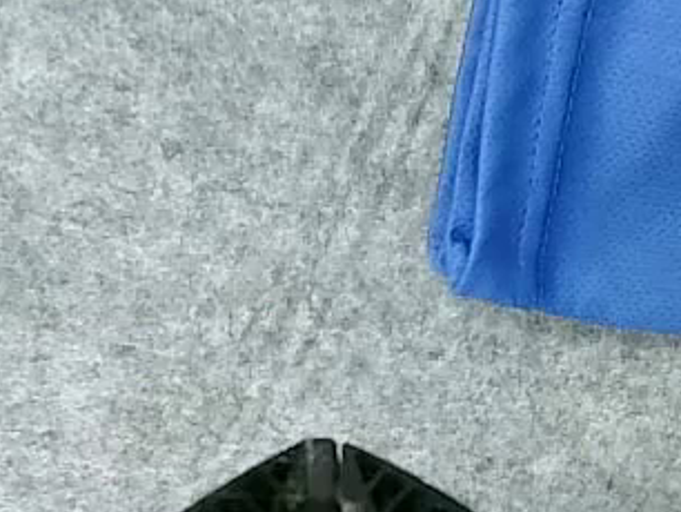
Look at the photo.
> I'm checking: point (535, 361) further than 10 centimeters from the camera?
yes
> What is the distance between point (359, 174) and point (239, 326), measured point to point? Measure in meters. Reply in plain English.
A straight line from point (359, 174) to point (239, 326) would be 0.043 meters long.
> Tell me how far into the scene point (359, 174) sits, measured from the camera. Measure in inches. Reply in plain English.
The distance from the camera to point (359, 174) is 8.2 inches.
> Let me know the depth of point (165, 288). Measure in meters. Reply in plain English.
From the lens, point (165, 288) is about 0.220 meters away.
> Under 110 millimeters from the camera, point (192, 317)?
no
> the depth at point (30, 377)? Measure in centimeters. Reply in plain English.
The z-distance from the camera to point (30, 377) is 22.9 centimeters.
